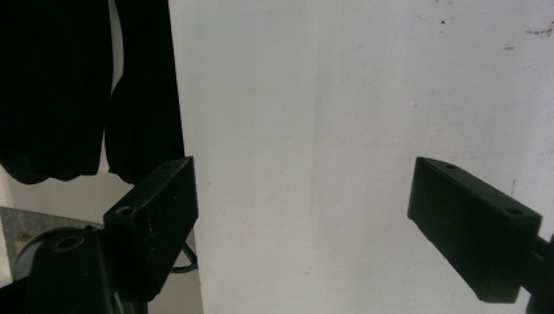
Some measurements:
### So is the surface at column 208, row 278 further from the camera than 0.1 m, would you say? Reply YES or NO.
YES

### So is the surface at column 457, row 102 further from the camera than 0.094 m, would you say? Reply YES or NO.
YES

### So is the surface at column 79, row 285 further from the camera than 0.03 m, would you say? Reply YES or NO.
YES

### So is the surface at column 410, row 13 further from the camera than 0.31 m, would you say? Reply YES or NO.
NO

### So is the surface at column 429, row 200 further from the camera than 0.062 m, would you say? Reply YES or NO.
YES

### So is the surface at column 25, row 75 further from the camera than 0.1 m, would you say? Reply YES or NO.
YES

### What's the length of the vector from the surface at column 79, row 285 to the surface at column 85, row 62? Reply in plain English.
About 0.328 m.

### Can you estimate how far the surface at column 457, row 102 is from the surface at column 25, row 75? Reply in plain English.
About 0.383 m apart.

